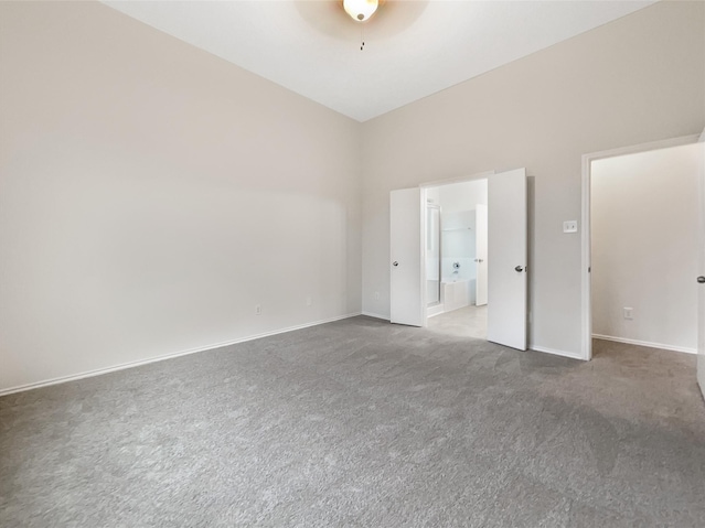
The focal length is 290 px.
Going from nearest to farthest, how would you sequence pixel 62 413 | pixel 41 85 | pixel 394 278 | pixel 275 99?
pixel 62 413, pixel 41 85, pixel 275 99, pixel 394 278

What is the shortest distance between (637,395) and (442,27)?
3.56 meters

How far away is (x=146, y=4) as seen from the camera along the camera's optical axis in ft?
8.47

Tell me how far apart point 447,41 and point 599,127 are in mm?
1726

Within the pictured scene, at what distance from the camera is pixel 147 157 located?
9.32ft

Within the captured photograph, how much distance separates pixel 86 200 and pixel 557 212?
4.52 metres

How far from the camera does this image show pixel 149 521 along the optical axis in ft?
3.83

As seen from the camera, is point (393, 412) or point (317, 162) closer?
point (393, 412)

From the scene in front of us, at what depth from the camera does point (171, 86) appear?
2981 millimetres

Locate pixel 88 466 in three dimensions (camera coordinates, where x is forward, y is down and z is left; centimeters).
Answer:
(147, 103, 134)

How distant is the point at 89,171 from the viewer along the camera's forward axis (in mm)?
2551

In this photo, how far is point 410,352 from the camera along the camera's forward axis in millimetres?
3183

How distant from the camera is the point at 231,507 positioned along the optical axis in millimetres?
1235

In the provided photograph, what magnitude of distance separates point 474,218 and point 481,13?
389cm

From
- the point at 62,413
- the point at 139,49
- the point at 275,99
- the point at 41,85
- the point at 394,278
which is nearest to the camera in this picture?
the point at 62,413

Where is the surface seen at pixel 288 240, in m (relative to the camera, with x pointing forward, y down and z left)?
(4.01, -0.32, 0.89)

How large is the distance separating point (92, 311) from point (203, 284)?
0.95 m

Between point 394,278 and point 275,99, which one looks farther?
point 394,278

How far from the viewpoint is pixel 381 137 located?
4.73m

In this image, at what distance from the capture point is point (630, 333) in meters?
3.48

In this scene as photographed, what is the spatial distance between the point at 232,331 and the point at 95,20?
126 inches

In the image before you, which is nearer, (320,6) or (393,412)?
(393,412)

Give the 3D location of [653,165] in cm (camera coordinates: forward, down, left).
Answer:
(332, -112, -345)
